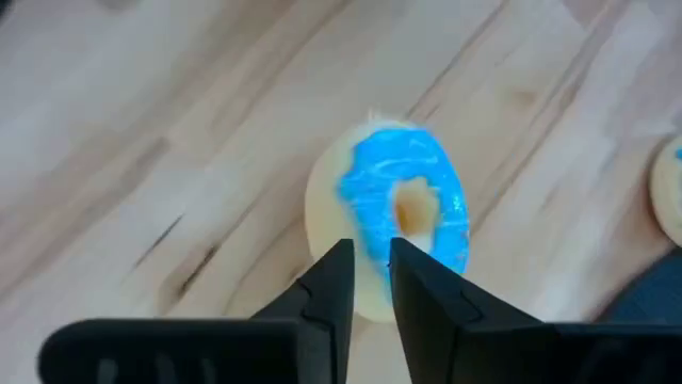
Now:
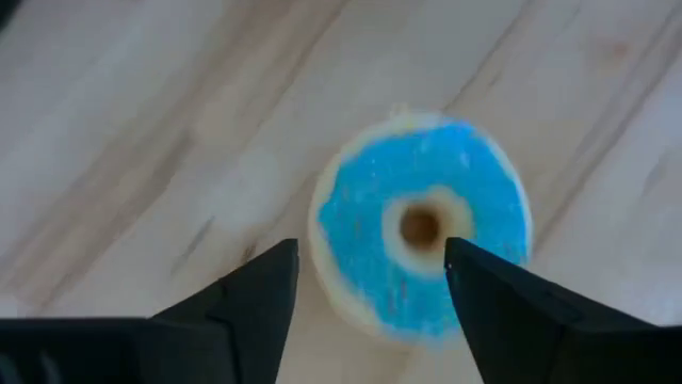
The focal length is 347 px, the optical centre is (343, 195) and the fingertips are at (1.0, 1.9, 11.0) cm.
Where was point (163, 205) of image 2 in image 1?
[130, 205]
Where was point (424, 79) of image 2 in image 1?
[378, 101]
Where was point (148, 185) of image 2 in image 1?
[116, 185]
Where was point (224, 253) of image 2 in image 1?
[184, 254]
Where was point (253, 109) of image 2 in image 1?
[226, 117]
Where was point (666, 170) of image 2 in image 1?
[560, 191]
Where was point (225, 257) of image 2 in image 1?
[185, 258]
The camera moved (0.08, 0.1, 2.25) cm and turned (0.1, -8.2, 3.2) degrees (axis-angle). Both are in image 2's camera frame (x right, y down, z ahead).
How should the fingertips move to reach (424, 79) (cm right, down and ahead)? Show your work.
In image 1: (378, 101)
Lens distortion: small
With the camera's turn undone = (378, 101) rotated by (-0.1, 8.2, -3.2) degrees = (424, 96)
Disparity in y = 96 − 79 = 17 px
Pixels from centre = 96 − 195 = -99 px
Depth = (focal length × move down − pixels from centre × move ahead) / disparity = (347 × 0.1 − (-99) × 2.25) / 17 = (34.7 − (-222.75)) / 17 = 257.45 / 17 = 15.1 cm
Right of the camera = (x − centre x) × depth / focal length = (424 − 343) × 15.1 / 347 = 3.5 cm
Down from the camera = (y − centre y) × depth / focal length = (79 − 195) × 15.1 / 347 = -5.0 cm
Offset = (right, down, depth) − fingertips = (3.5, -5.0, 15.1) − (1.0, 1.9, 11.0) = (2.5, -6.9, 4.1) cm
Is that point where the fingertips would close? no
